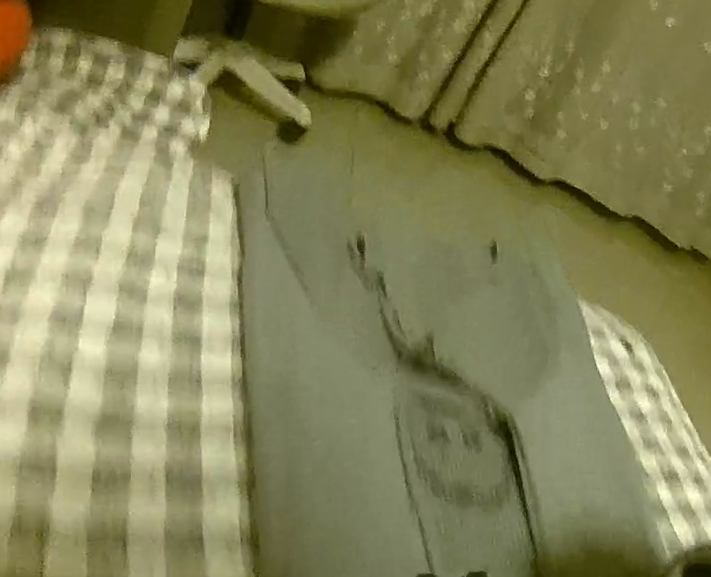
What's the range from the camera to the grey garment located at (332, 375)?
Options: 19.5 centimeters | 37.3 centimeters
Answer: 37.3 centimeters
I need to know which of the spot at pixel (507, 163) and the spot at pixel (533, 34) is farther from the camera.
Options: the spot at pixel (533, 34) | the spot at pixel (507, 163)
Answer: the spot at pixel (507, 163)
Please report the distance between the lens and the spot at pixel (168, 442).
Options: 30.8 centimeters | 15.6 centimeters | 60.6 centimeters
Answer: 30.8 centimeters
What is the depth value of the spot at pixel (365, 557)?
Options: 61.6 centimeters | 28.6 centimeters
Answer: 28.6 centimeters
The spot at pixel (689, 332): more than 100 centimeters from the lens or not?
Options: Yes | No
Answer: Yes
What's the z-distance of the spot at pixel (166, 215) from the camera?
Options: 21.8 centimeters | 91.9 centimeters | 44.7 centimeters
Answer: 44.7 centimeters
